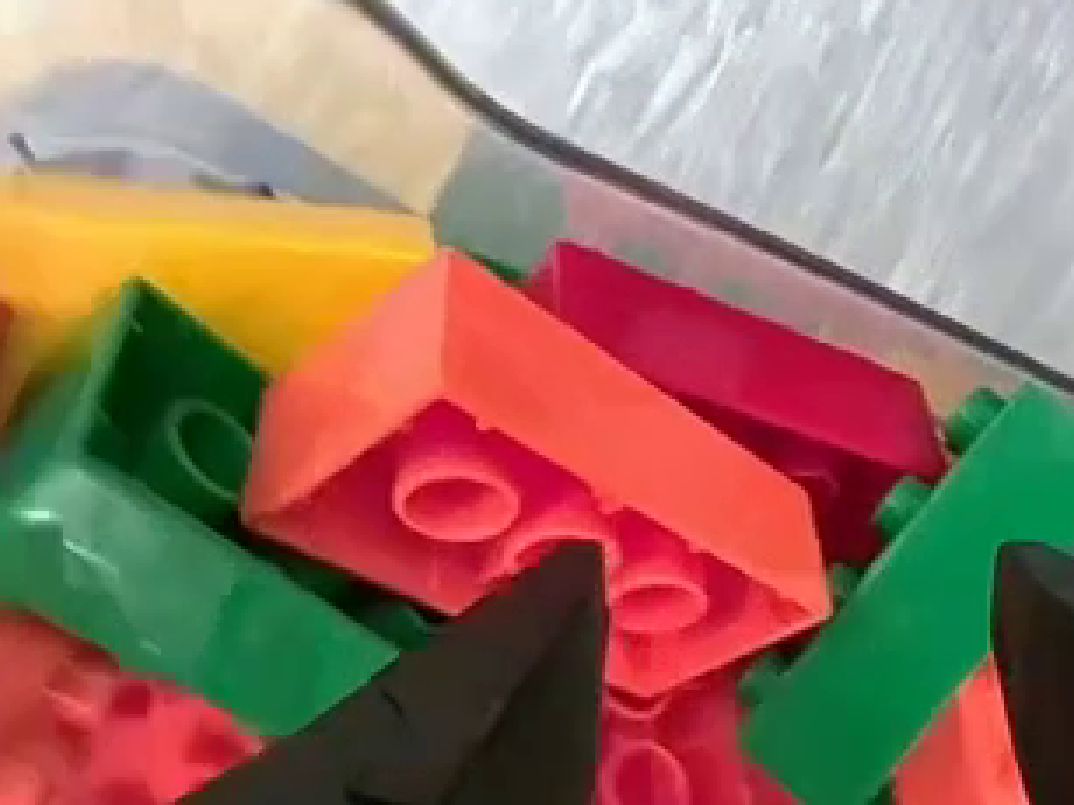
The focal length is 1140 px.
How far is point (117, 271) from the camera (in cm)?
13.2
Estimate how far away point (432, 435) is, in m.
0.116
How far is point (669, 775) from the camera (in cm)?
15.5
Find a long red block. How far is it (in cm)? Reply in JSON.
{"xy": [467, 442], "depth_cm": 11.7}
